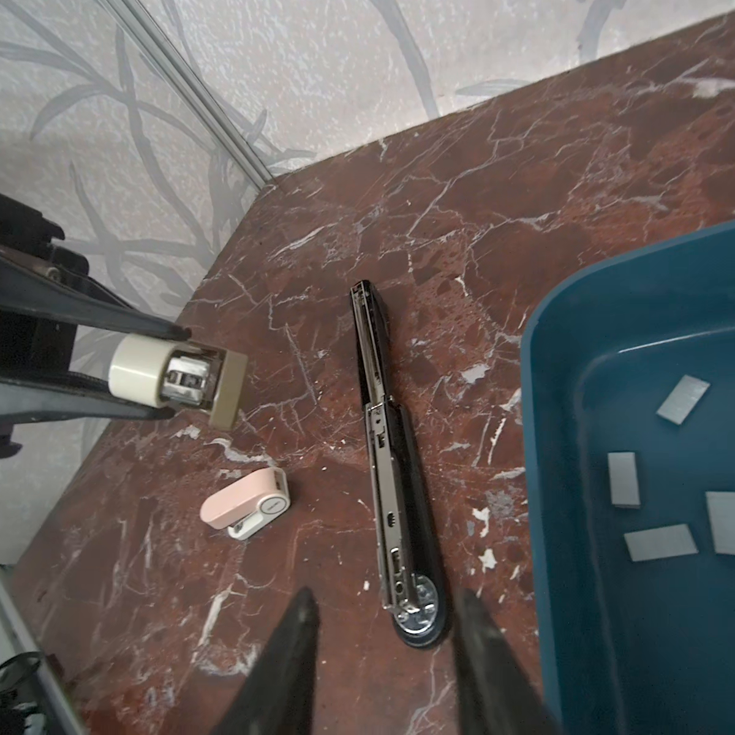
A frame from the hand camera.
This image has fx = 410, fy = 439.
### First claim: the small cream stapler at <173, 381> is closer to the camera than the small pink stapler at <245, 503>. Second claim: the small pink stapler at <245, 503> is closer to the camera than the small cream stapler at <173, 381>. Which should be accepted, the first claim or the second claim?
the first claim

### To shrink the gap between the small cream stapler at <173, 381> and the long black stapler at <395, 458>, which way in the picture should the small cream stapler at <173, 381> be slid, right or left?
right

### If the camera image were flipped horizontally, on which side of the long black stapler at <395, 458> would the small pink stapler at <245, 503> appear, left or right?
right

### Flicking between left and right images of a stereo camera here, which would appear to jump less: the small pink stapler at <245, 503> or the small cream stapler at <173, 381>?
the small pink stapler

